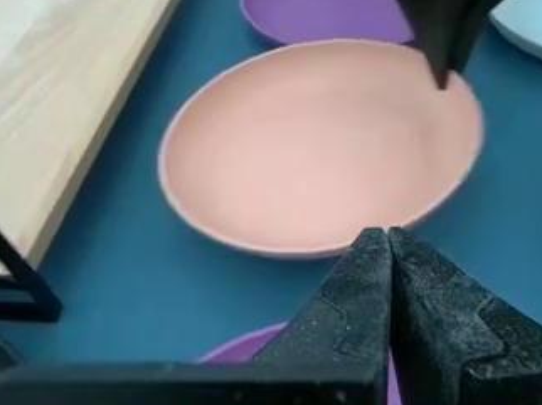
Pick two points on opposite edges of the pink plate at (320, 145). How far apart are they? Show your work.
True size: about 20.5 cm
Edges: (170, 204), (468, 88)
Size in the image = sqrt((468 - 170)^2 + (204 - 88)^2) = 320 px
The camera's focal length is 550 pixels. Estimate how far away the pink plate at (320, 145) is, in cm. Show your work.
Depth = focal length * true size / size in the image = 550 * 20.5 / 320 = 35.2 cm
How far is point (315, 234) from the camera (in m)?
0.330
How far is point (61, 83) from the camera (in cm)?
38.2
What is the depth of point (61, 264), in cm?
32.9
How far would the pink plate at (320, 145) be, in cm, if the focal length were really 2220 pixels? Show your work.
Depth = focal length * true size / size in the image = 2220 * 20.5 / 320 = 142.2 cm
